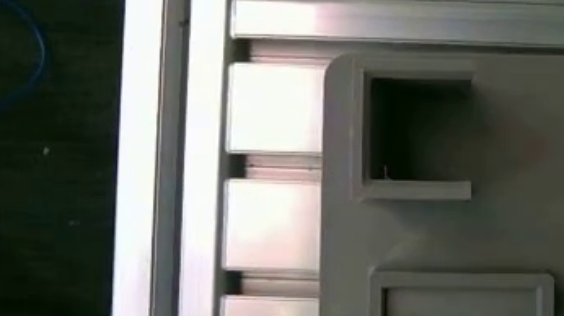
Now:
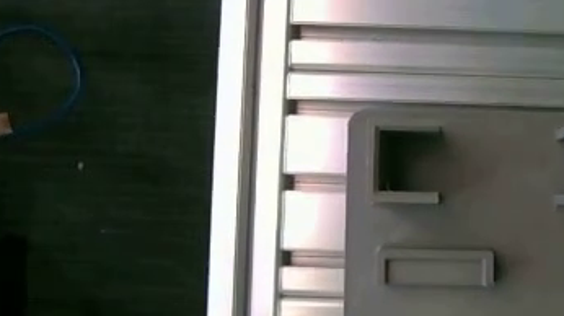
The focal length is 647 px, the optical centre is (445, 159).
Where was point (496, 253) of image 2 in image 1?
[557, 277]
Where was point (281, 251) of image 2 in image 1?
[223, 272]
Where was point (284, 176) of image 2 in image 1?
[228, 157]
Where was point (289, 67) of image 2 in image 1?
out of view
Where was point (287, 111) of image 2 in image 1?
[232, 57]
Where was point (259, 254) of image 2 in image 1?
[190, 276]
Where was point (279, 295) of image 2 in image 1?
out of view
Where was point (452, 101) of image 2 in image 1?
[485, 42]
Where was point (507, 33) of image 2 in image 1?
out of view
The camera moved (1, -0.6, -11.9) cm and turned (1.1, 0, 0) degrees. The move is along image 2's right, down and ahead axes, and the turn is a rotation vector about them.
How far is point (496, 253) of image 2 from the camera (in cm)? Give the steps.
In image 1: (557, 277)
Lens distortion: small
With the camera's turn undone = (557, 277) rotated by (-1.1, 0, 0) degrees = (557, 290)
Parallax in x = 557 - 496 = 61 px
Pixels from centre = 557 - 445 = 112 px
Depth = (focal length * move right - pixels from centre * move ahead) / parallax = (647 * 1 - 112 * (-11.9)) / 61 = (647 - (-1332.8)) / 61 = 1979.8 / 61 = 32.5 cm
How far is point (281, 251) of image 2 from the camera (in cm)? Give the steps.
In image 1: (223, 272)
Lens distortion: small
With the camera's turn undone = (223, 272) rotated by (-1.1, 0, 0) degrees = (222, 285)
Parallax in x = 222 - 281 = -59 px
Pixels from centre = 222 - 445 = -223 px
Depth = (focal length * move right - pixels from centre * move ahead) / parallax = (647 * 1 - (-223) * (-11.9)) / (-59) = (647 - 2653.7) / (-59) = -2006.7 / (-59) = 34.0 cm
